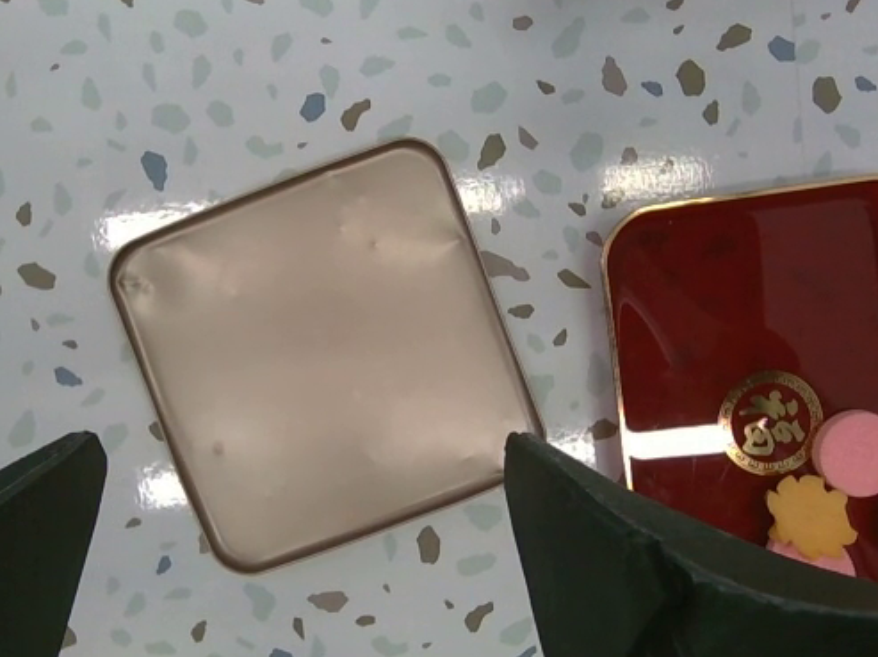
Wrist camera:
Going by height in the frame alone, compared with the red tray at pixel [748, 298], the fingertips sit lower.
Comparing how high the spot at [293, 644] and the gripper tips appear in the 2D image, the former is lower.
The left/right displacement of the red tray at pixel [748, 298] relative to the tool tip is 22.4 centimetres right.
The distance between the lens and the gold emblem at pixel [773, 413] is 36.2 centimetres.
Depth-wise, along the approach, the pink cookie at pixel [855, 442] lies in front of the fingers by 11.1 centimetres.
